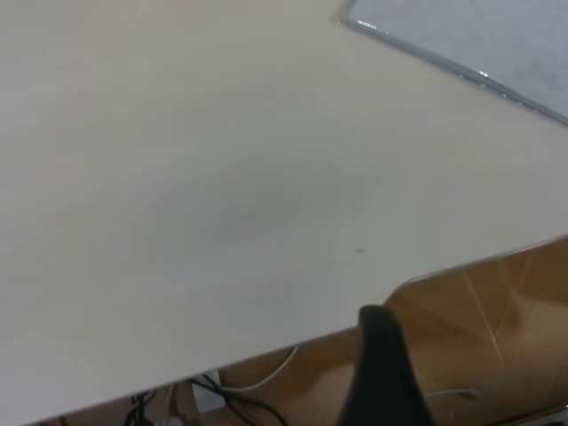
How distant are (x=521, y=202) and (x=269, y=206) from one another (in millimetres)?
220

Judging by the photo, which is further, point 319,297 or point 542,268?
point 542,268

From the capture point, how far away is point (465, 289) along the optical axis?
3.925ft

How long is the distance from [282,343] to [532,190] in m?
0.26

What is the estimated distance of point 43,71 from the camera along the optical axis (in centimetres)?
54.3

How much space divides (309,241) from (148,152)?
0.571ft

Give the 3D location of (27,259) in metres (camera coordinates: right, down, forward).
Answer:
(-0.231, 0.035, 0.483)

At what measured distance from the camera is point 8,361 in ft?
1.49

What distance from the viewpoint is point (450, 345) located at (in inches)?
45.83

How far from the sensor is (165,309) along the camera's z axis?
0.46m

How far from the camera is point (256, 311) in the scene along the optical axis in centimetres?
45.7

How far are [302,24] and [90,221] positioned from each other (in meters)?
0.28

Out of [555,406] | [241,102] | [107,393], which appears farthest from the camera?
[555,406]

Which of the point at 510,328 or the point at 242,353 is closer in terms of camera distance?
the point at 242,353

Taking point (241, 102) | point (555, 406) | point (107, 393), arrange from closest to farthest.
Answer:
point (107, 393), point (241, 102), point (555, 406)

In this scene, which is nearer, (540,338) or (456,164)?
(456,164)

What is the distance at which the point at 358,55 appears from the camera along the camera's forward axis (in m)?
0.53

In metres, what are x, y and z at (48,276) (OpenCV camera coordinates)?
(-0.210, 0.050, 0.477)

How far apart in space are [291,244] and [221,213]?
2.75 inches

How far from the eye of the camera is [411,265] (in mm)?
463

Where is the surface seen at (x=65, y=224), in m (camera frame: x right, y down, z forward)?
(-0.202, 0.004, 0.492)

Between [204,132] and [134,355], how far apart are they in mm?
210

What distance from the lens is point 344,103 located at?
0.52 m
